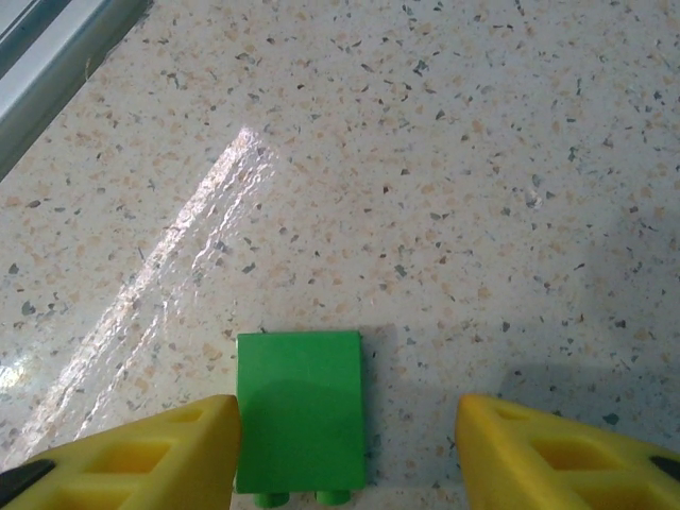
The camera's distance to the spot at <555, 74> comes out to fourteen centimetres.
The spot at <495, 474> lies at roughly seven centimetres from the camera.
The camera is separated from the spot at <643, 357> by twelve centimetres.
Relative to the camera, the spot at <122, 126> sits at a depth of thirteen centimetres.
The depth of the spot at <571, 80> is fourteen centimetres.
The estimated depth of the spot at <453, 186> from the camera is thirteen centimetres.
